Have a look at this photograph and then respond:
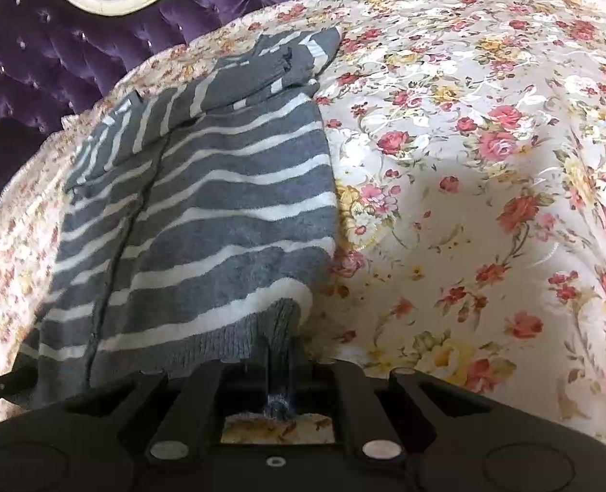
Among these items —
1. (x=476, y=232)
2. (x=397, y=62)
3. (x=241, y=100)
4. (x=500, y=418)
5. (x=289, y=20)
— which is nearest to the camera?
(x=500, y=418)

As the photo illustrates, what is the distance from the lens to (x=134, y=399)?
2.72 inches

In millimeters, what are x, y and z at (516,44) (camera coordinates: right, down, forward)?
(195, -182, 245)

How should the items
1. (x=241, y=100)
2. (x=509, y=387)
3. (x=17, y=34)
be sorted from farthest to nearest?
(x=17, y=34), (x=241, y=100), (x=509, y=387)

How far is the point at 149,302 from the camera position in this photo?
0.217 metres

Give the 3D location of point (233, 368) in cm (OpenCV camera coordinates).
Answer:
(-1.9, 3.4, 9.4)

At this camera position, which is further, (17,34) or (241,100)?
(17,34)

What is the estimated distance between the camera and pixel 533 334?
10.1cm

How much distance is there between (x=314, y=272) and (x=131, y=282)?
0.137m

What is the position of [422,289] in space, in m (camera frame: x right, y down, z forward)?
(0.055, 0.020, 0.161)

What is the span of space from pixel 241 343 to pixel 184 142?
0.739 ft

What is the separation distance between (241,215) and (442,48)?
0.777 ft

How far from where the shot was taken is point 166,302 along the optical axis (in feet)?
0.697

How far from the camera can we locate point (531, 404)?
3.39 inches

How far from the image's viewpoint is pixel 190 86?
14.46 inches

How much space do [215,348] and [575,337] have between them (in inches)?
6.15

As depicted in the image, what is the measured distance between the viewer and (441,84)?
0.811ft

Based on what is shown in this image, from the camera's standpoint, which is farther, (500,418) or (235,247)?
(235,247)

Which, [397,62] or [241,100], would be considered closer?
[397,62]

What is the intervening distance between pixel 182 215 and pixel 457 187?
178mm

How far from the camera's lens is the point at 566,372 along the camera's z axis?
85mm

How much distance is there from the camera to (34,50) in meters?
0.606

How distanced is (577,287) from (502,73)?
207 mm
